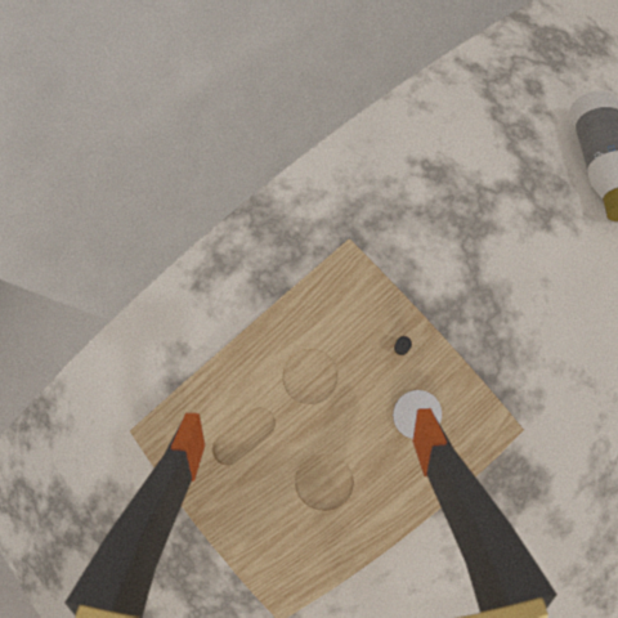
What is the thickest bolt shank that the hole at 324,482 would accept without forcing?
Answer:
3 centimetres
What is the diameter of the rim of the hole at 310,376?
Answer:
3 centimetres
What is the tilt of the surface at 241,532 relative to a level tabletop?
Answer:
0°
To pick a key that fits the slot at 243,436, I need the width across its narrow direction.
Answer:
2 centimetres
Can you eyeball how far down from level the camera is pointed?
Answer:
75°
